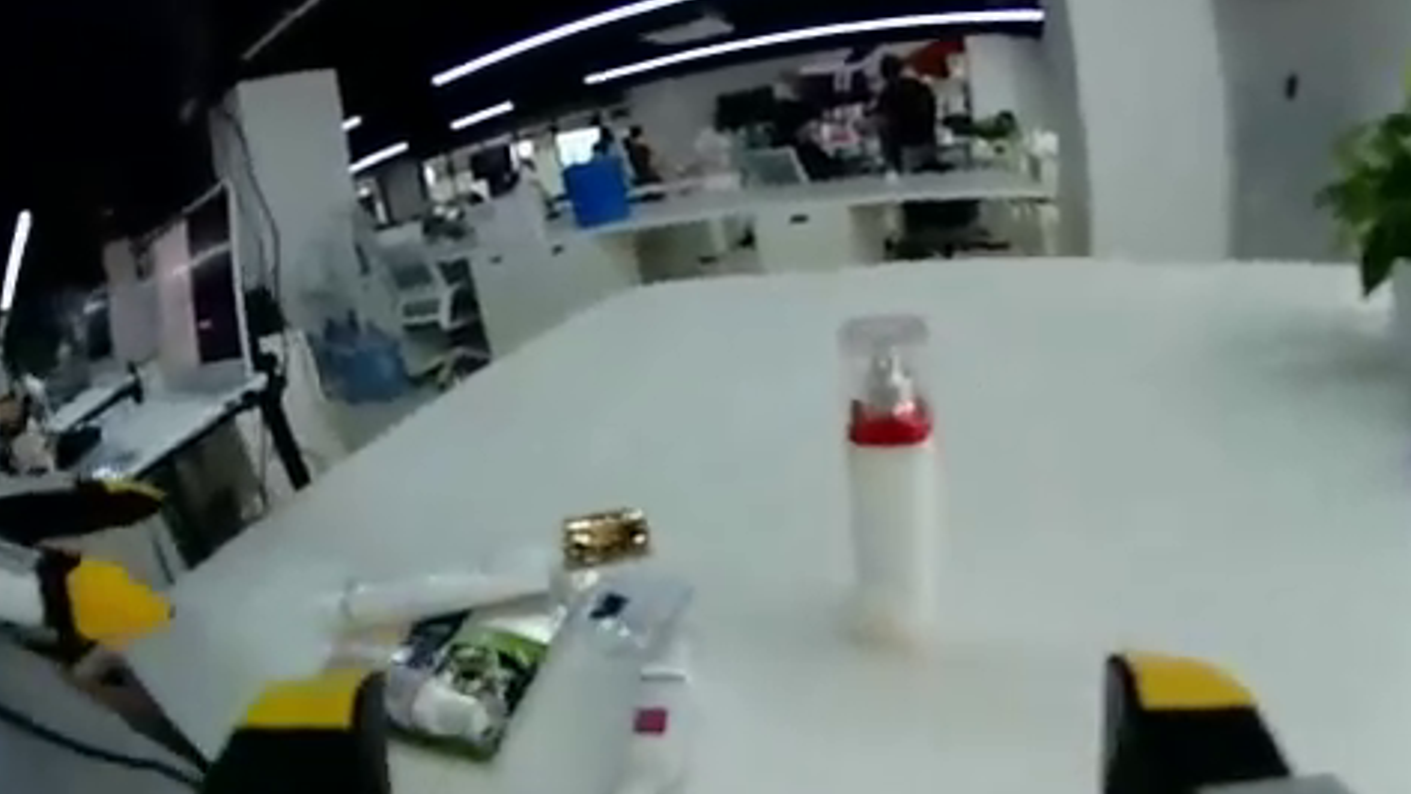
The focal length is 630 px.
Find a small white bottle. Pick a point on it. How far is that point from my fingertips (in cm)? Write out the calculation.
Where the fingertips would meet: at (793, 650), depth ~ 12.8 cm
Small white bottle: at (890, 422), depth ~ 26.5 cm
Forward = object depth - fingertip depth = 26.5 - 12.8 = 13.7 cm
Right of the fingertips ~ 5.3 cm
Down from the fingertips ~ -4.4 cm
Total distance = sqrt(forward**2 + right**2 + down**2) = sqrt(13.7**2 + 5.3**2 + (-4.4)**2) = 15.3 cm
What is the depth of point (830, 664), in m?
0.30
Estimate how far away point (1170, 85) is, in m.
1.93
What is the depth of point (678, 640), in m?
0.34
